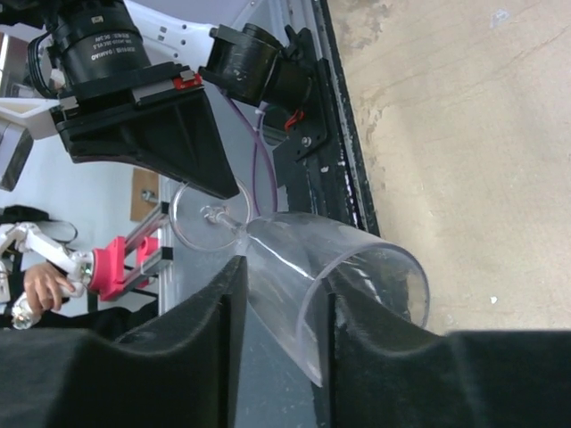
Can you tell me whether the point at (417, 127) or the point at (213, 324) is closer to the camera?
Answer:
the point at (213, 324)
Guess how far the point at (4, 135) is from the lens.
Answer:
24.0 cm
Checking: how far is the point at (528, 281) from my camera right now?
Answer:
30.0 cm
